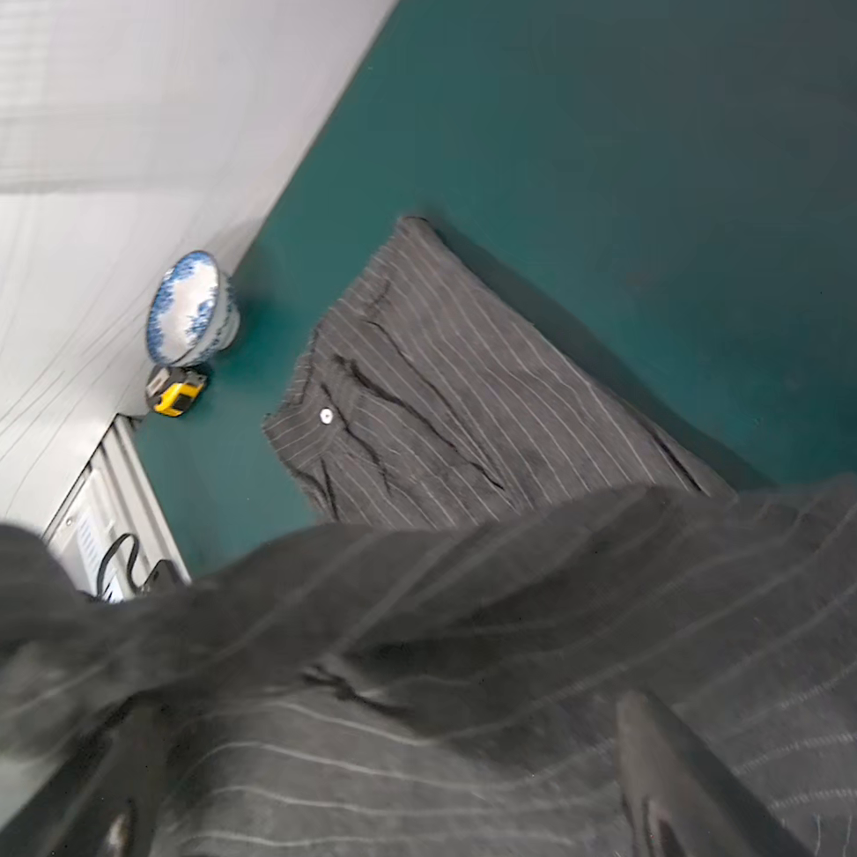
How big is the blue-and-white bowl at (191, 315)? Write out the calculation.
Actual size ≈ 12.1 cm
Edges: (192, 252), (192, 365)
Size in the image = 365 - 252 = 113 px
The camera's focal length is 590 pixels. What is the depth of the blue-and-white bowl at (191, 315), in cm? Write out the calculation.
Distance from the camera = focal length · actual size / size in the image = 590 · 12.1 / 113 = 63.2 cm
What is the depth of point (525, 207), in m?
0.46
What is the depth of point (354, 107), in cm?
63.5
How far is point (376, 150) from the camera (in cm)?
58.8
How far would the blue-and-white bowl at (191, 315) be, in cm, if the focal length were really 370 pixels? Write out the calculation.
Distance from the camera = focal length · actual size / size in the image = 370 · 12.1 / 113 = 39.6 cm
